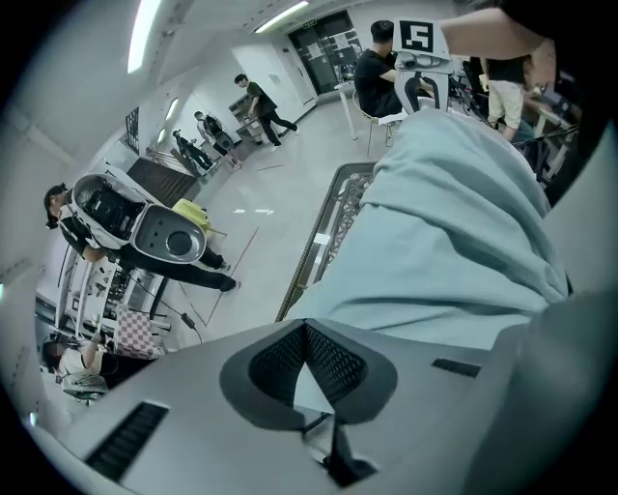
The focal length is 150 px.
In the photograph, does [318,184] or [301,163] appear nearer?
[318,184]

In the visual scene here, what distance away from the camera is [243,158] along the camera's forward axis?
10.790 ft

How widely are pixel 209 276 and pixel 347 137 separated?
254.7 cm

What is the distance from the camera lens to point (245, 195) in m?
2.15

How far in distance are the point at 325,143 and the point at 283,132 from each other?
69.93 inches

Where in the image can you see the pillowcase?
(455, 252)

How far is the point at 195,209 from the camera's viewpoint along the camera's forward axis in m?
1.38

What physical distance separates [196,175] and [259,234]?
180.12 inches

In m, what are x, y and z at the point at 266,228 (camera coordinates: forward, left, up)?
(1.540, 0.416, 0.205)

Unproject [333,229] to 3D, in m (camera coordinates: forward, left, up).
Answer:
(0.383, -0.076, 0.048)

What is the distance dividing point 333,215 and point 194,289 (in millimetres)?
2054

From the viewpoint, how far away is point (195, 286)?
5.343ft

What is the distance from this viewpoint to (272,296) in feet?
3.68

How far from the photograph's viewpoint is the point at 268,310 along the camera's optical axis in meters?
1.07

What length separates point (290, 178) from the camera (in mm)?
1861

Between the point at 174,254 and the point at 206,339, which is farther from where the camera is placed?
the point at 206,339

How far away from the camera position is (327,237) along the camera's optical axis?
1.242ft

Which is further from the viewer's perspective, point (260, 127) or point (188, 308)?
point (260, 127)
